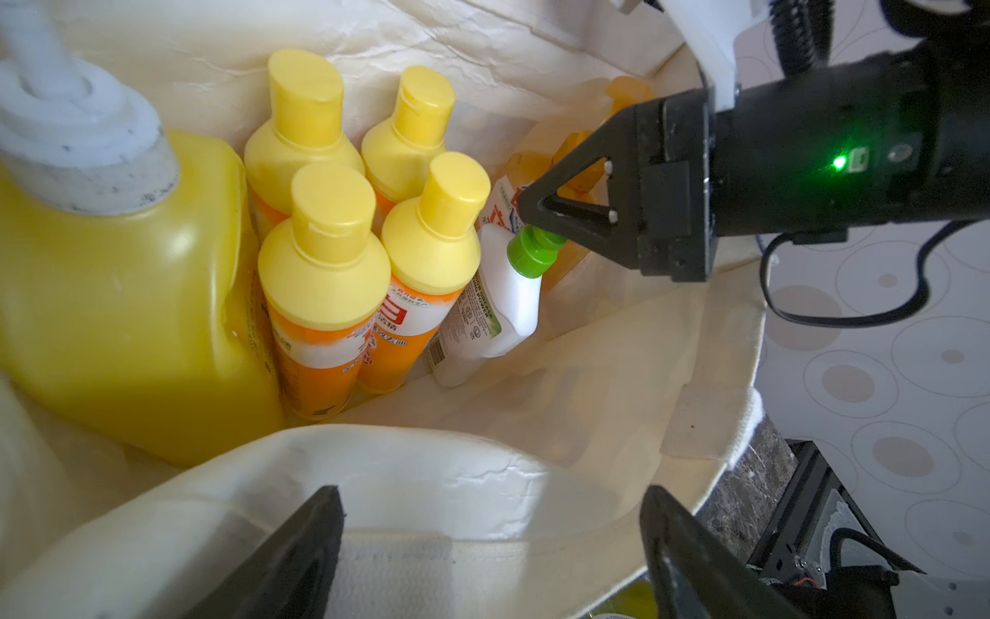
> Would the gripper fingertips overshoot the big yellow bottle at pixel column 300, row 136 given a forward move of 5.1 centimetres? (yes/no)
No
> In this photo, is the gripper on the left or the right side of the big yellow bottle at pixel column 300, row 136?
Right
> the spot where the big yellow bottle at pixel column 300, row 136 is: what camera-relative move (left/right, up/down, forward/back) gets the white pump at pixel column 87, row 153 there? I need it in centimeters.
Right 2.1 centimetres / up 3.1 centimetres / forward 5.9 centimetres
